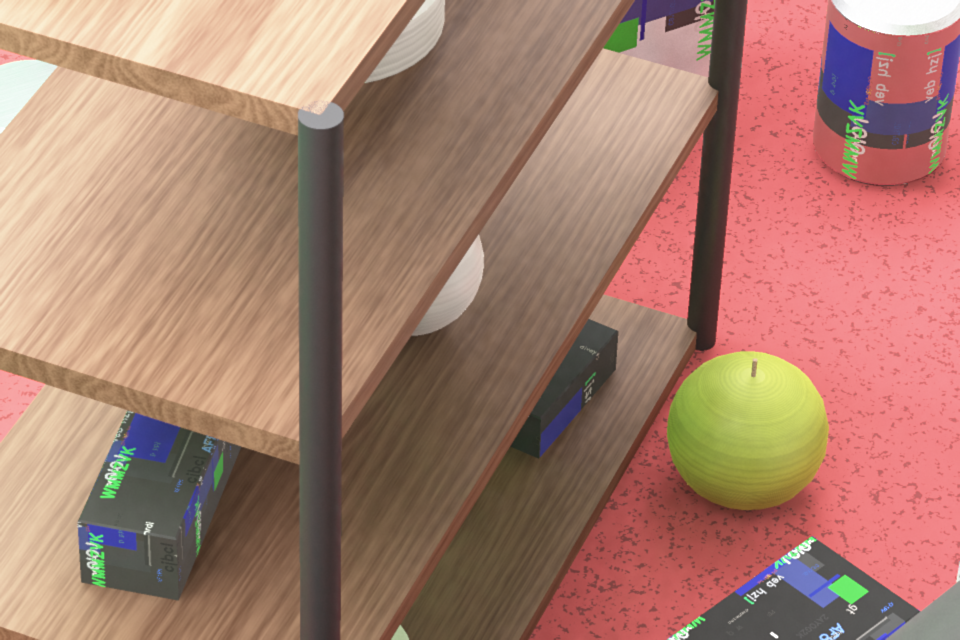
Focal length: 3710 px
### From the camera, how far is the spot at pixel (394, 243)? Give it in m.
~1.47 metres

### Can you tell how far the spot at pixel (157, 397) is from the camera? Give it in m.
~1.40 metres

### the spot at pixel (249, 226) vs the spot at pixel (925, 117), which is further away
the spot at pixel (925, 117)

### Report the depth value at the spot at pixel (683, 607). Give it in m.
~1.78 metres

### Does the spot at pixel (661, 410) fall at a range of less than 1 metre from the camera?
no

### Say how far the spot at pixel (661, 410) is from the spot at pixel (683, 607). Give it in m.
~0.14 metres

### Work out how far the spot at pixel (711, 423) is from the camera's viewpoint. Give it in m.
~1.79 metres

### What distance separates the spot at pixel (249, 226) from the spot at pixel (711, 423)? Give it in m.
~0.38 metres

